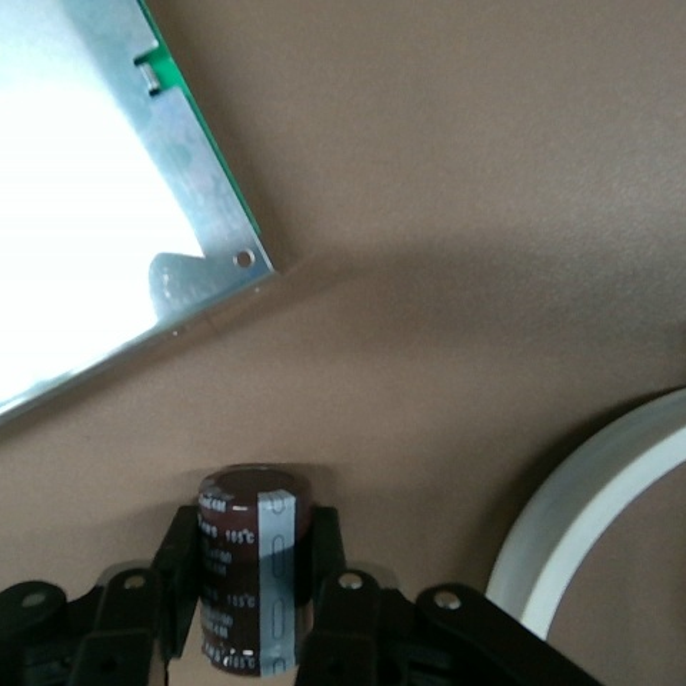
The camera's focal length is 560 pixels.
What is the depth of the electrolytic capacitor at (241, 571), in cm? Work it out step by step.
Actual size ≈ 2.4 cm
Opposite edges: (202, 571), (296, 571)
Size in pixels = 296 − 202 = 94 px
Distance from the camera = focal length × actual size / size in pixels = 560 × 2.4 / 94 = 14.3 cm
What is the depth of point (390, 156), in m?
0.154
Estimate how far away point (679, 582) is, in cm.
16.2
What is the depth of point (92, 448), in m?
0.164
